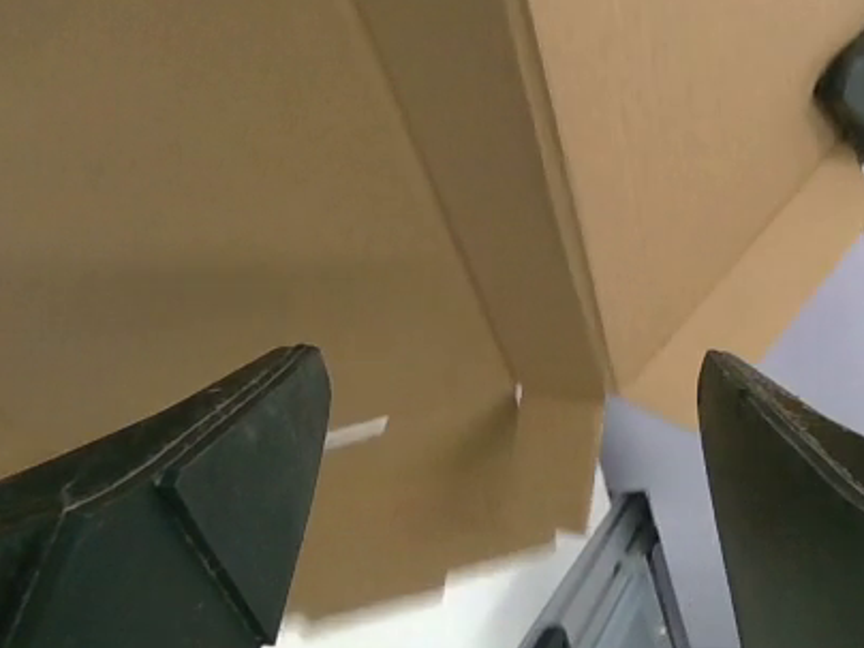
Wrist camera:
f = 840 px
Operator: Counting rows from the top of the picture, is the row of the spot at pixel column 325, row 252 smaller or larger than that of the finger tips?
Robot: smaller
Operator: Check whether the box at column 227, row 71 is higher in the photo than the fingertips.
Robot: yes
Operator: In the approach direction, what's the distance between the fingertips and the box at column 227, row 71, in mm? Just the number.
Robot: 44
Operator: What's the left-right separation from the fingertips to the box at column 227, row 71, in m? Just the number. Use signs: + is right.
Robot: -0.053
